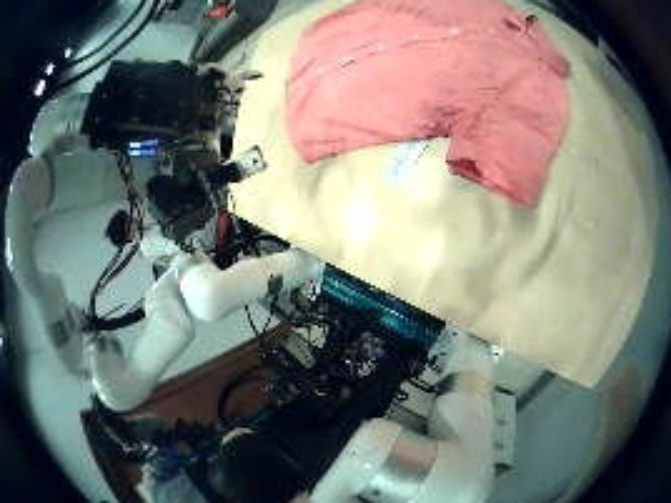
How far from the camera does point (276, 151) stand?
0.472m

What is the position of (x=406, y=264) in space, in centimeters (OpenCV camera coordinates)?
(12.8, 2.2, 32.7)

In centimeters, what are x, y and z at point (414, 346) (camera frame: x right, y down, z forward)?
(18.4, 22.1, 39.1)

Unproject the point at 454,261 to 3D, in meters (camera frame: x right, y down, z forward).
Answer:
(0.193, 0.016, 0.276)

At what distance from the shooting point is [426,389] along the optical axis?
14.61 inches

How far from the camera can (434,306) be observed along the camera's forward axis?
308 mm

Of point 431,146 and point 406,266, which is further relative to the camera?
point 406,266

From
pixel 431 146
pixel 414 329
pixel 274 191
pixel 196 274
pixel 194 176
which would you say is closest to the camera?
pixel 194 176

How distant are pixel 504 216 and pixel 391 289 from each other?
0.761 feet

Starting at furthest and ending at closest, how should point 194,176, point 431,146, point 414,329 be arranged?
point 414,329, point 431,146, point 194,176

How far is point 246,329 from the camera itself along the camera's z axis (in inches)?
64.76

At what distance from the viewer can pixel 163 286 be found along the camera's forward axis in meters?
0.288

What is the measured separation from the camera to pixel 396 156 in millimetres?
299

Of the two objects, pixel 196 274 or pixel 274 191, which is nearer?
pixel 196 274

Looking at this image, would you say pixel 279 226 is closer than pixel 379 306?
No

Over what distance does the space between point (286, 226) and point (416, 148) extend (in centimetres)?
36.3

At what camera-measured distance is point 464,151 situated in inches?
8.11

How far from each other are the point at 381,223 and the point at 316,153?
0.691 ft

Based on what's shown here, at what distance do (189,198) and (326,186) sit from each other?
0.286m

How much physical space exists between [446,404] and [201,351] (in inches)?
67.75

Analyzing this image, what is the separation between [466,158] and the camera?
206 millimetres

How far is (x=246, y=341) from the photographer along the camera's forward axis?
148.8 centimetres

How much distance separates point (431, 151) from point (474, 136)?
7.3 cm
